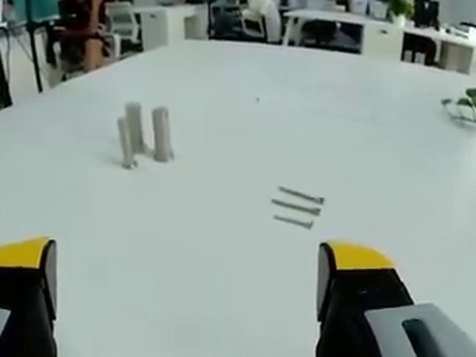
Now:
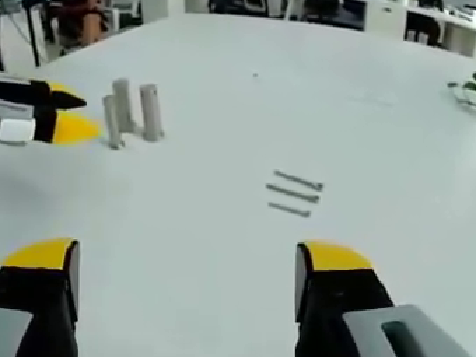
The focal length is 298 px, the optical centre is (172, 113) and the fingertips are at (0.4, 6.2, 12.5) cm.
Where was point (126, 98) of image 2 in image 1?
[138, 121]
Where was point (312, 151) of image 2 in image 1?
[313, 169]
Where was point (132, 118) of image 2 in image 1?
[143, 140]
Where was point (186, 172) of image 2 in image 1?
[196, 189]
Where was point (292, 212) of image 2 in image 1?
[296, 224]
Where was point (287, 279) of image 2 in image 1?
[299, 283]
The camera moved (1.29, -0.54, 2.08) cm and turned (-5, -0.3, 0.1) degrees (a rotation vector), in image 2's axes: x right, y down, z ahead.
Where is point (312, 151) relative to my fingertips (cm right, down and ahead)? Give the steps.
Match in image 1: (313, 169)
Lens distortion: too large to triangulate
Estimated depth ≈ 30.3 cm
Right of the camera ≈ 15.5 cm
Down from the camera ≈ 4.3 cm
From the fingertips = (right, down, depth) - fingertips = (15.5, 4.3, 30.3) - (0.4, 6.2, 12.5) = (15.1, -1.9, 17.8) cm
If I closed now, would that point be between the fingertips? no
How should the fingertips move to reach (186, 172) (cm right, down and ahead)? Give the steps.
Match in image 1: (196, 189)
Lens distortion: small
Corrected for the turn = (196, 189) rotated by (5, 0.3, -0.1) degrees = (197, 162)
Parallax in x = 197 - 186 = 11 px
Pixels from centre = 197 - 172 = 25 px
Depth = (focal length · move right - pixels from centre · move ahead) / parallax = (298 · 1.29 - 25 · 2.08) / 11 = (384.42 - 52) / 11 = 332.42 / 11 = 30.2 cm
Right of the camera = (x - centre x) · depth / focal length = (186 - 172) · 30.2 / 298 = 1.4 cm
Down from the camera = (y - centre y) · depth / focal length = (172 - 113) · 30.2 / 298 = 6.0 cm
From the fingertips = (right, down, depth) - fingertips = (1.4, 6.0, 30.2) - (0.4, 6.2, 12.5) = (1.0, -0.2, 17.7) cm
If I closed now, would that point be between the fingertips? no
